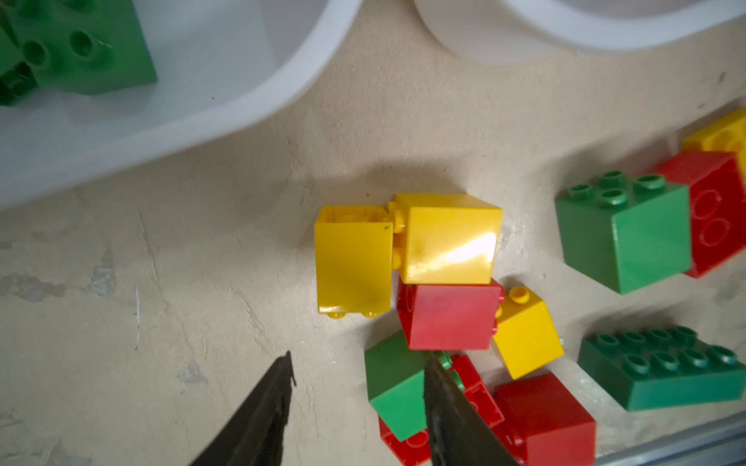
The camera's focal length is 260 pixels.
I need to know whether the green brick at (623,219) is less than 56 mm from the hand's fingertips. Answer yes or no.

no

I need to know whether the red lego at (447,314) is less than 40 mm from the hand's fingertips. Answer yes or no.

no

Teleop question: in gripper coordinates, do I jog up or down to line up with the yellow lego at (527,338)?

down

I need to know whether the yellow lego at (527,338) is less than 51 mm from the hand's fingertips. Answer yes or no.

no

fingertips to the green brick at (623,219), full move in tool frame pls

right 114 mm, up 40 mm, forward 37 mm

